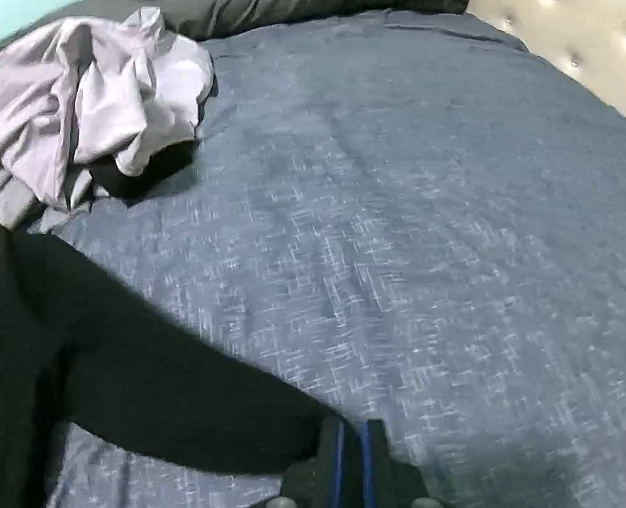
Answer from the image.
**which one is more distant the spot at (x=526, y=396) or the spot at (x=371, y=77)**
The spot at (x=371, y=77)

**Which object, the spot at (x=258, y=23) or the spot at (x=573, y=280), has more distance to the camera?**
The spot at (x=258, y=23)

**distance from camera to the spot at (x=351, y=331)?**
28.3 centimeters

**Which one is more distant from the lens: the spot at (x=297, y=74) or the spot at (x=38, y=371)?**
The spot at (x=297, y=74)

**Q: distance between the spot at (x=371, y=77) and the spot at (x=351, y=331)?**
42.0 centimeters

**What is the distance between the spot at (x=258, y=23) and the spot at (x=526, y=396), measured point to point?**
81.6 centimeters

